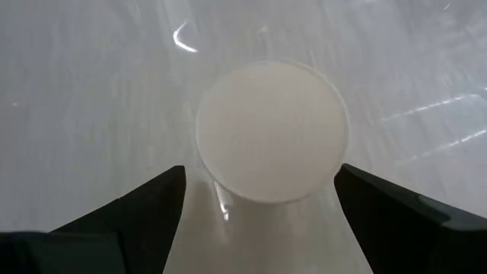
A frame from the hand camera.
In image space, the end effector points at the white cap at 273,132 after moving up.
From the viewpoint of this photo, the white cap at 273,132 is 7.7 centimetres away.
